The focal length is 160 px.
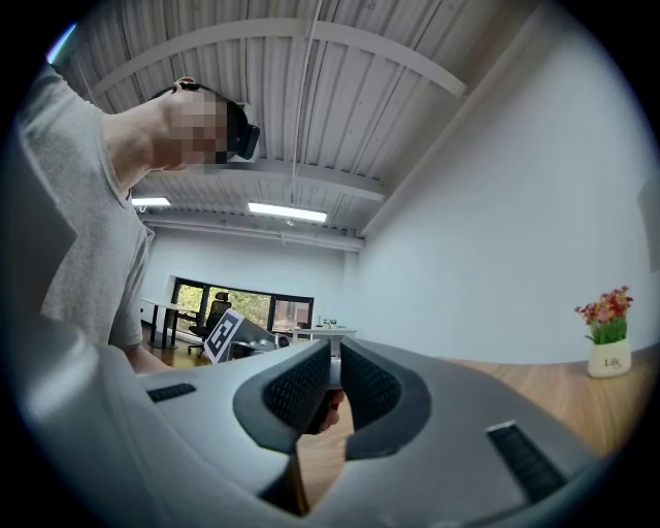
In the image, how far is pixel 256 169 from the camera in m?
1.91

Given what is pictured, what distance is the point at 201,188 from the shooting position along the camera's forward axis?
241.0cm

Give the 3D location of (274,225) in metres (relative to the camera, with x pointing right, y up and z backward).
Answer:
(-1.258, 0.774, -3.265)

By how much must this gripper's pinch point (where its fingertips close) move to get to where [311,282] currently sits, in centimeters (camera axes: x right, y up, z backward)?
(-46.7, -46.5, -354.6)

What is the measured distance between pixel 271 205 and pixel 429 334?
8.463 feet

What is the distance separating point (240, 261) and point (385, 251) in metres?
3.23

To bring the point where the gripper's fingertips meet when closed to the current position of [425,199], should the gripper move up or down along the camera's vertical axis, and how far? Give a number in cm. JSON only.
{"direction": "up", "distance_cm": 74.2}

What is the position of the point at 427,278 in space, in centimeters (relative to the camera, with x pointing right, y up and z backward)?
(98.0, -19.1, -143.8)

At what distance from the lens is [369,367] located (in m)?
0.07

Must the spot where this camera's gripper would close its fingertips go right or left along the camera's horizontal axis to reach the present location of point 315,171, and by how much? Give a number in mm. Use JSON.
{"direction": "left", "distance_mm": 241}

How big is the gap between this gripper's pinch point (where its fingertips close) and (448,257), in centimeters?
153.0

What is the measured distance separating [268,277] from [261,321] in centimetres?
106.0

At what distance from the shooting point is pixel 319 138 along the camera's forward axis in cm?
169.1

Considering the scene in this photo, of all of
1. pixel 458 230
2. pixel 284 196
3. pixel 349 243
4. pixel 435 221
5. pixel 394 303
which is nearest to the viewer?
pixel 458 230

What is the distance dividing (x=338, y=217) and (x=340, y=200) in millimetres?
545

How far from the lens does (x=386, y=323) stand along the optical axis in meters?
2.06

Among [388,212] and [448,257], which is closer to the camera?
[448,257]

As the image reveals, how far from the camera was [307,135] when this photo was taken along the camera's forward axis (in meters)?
1.65

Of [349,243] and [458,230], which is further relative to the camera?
[349,243]

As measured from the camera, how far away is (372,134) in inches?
61.88

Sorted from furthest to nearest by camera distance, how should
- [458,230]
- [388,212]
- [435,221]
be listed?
[388,212] → [435,221] → [458,230]

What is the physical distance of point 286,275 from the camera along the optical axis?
3.58 meters

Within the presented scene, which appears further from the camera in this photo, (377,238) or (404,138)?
(377,238)

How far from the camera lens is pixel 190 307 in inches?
116.24

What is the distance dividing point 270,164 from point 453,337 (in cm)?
294.7

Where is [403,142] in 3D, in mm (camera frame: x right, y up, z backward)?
(926, 1515, -1609)

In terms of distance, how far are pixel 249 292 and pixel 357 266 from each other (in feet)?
8.72
